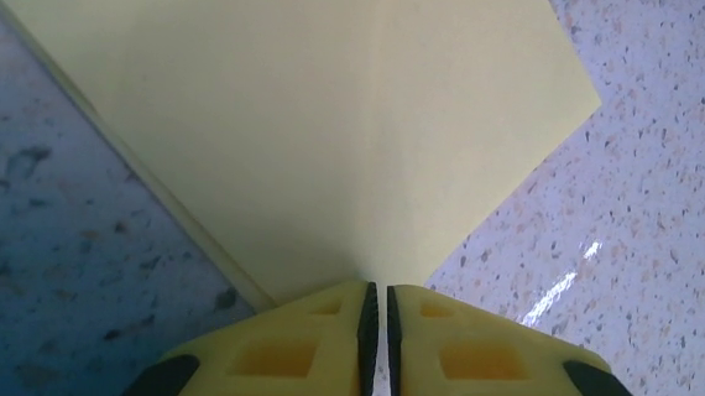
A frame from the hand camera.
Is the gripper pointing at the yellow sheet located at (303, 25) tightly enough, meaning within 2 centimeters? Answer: No.
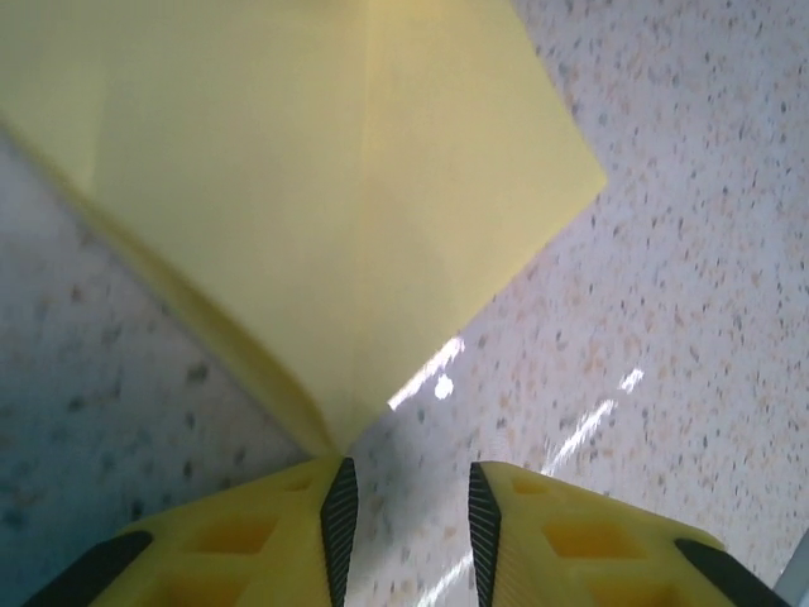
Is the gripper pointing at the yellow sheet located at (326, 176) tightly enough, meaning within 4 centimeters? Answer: No.
